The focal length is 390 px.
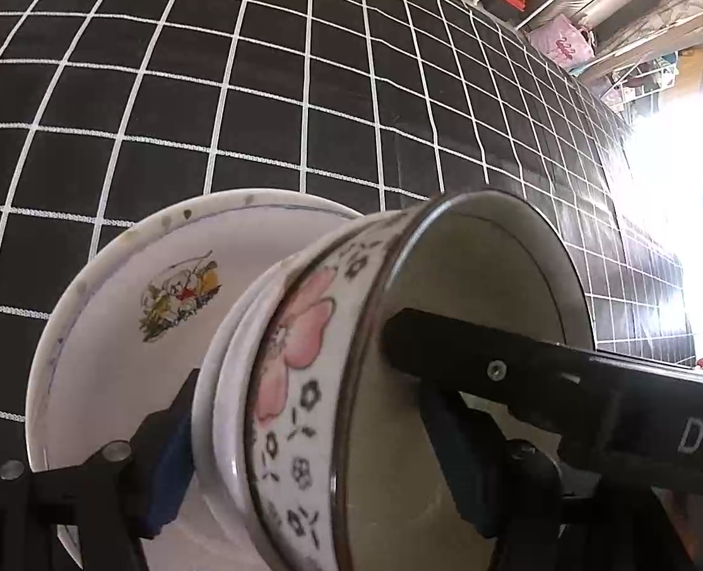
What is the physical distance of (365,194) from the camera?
0.226m

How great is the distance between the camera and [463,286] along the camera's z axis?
5.41 inches

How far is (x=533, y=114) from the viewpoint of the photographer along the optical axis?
372mm

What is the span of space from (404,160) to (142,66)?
178mm

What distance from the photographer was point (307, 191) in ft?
0.681

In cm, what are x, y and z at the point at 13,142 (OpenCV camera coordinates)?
(-17.1, -7.2, 13.0)

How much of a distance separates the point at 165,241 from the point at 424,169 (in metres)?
0.190

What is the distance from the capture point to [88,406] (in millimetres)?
105

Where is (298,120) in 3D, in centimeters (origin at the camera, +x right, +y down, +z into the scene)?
(-3.0, -9.9, 21.6)

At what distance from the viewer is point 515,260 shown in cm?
13.5

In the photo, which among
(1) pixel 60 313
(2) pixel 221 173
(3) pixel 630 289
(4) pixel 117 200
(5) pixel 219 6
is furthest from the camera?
(3) pixel 630 289

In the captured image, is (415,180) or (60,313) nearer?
(60,313)

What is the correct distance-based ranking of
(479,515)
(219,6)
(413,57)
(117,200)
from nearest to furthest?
(479,515)
(117,200)
(219,6)
(413,57)

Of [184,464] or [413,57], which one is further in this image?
[413,57]

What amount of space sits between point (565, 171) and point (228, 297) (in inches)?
15.52

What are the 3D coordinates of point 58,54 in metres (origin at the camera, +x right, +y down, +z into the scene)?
(-0.169, -0.136, 0.147)

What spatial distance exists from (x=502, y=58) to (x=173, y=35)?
1.190ft

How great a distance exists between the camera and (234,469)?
0.249 ft

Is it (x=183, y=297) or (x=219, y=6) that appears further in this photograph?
(x=219, y=6)

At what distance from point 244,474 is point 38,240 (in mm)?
146

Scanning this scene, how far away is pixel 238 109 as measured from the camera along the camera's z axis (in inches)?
7.79

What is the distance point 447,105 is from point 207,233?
0.247 m

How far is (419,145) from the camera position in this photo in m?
0.260
